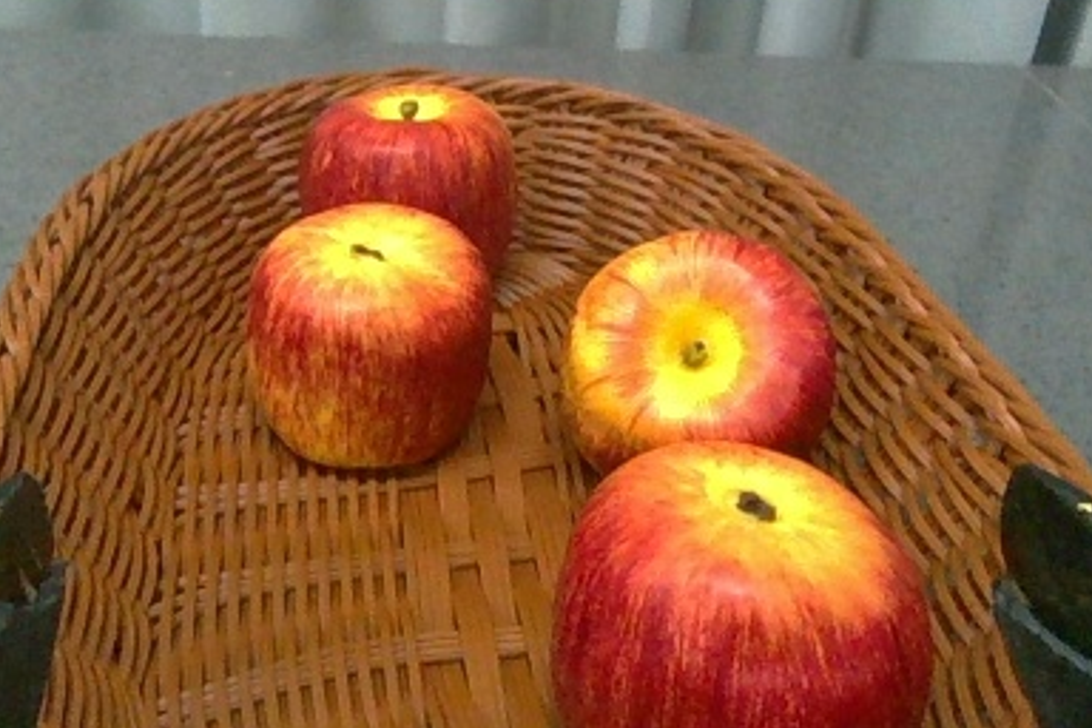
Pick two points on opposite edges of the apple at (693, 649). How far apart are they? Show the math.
Physical size ≈ 6.6 cm
Edge pixels: (553, 649), (931, 649)
Size in pixels = 931 − 553 = 378 px
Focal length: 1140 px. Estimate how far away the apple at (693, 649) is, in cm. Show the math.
Distance = focal length × physical size / size in pixels = 1140 × 6.6 / 378 = 19.9 cm
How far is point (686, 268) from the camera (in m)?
0.281
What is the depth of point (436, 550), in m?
0.287
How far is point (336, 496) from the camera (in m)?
0.304
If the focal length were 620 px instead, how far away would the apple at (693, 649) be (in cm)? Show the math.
Distance = focal length × physical size / size in pixels = 620 × 6.6 / 378 = 10.8 cm
